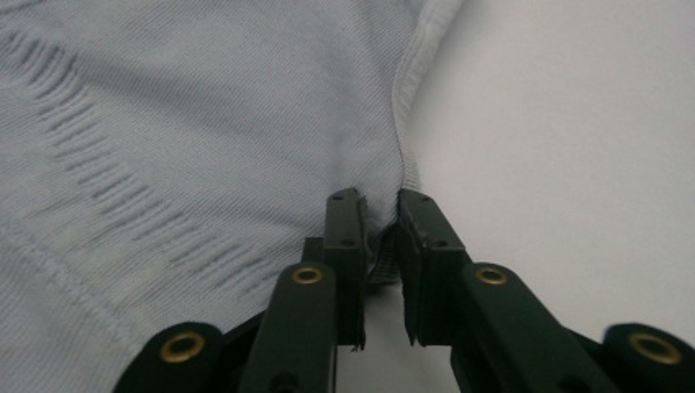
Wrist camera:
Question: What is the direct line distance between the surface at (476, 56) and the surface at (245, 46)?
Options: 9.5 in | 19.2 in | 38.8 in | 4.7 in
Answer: 4.7 in

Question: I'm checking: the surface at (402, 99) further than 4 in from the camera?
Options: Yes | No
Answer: Yes

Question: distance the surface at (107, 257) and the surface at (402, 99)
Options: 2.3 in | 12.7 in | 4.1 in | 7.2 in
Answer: 4.1 in

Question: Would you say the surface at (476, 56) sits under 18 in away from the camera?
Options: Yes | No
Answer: Yes

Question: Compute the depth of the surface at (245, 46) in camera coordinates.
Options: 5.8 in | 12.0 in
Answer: 5.8 in

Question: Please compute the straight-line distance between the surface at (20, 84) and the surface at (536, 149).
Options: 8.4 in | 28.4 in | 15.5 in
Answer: 8.4 in

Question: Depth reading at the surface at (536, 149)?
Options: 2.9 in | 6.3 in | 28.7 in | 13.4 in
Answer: 6.3 in

